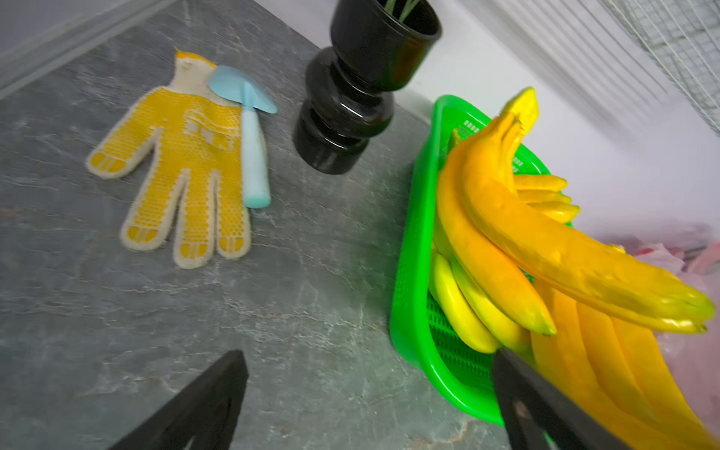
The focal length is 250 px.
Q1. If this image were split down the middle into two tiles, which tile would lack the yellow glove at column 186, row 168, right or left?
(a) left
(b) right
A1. b

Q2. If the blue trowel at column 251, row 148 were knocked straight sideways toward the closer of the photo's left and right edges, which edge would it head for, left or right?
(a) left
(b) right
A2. a

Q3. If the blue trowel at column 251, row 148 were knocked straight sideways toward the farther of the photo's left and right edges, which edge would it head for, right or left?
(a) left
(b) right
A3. b

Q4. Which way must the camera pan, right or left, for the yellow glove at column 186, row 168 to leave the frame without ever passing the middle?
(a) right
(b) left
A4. a

